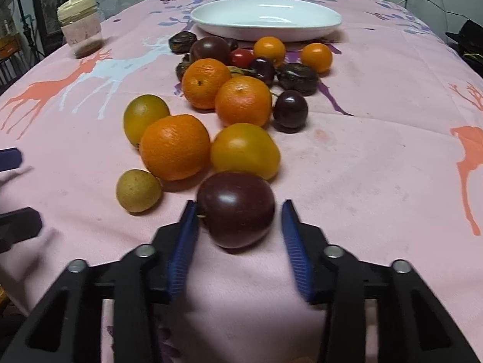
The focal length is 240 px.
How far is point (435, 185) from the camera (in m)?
0.127
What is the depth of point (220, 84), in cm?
18.4
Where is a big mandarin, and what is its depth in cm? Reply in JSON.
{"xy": [175, 145], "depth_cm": 12.8}
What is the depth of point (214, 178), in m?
0.110
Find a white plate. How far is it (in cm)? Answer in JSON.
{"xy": [244, 18], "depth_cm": 39.9}
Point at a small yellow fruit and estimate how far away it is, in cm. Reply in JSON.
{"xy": [139, 189], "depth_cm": 12.2}
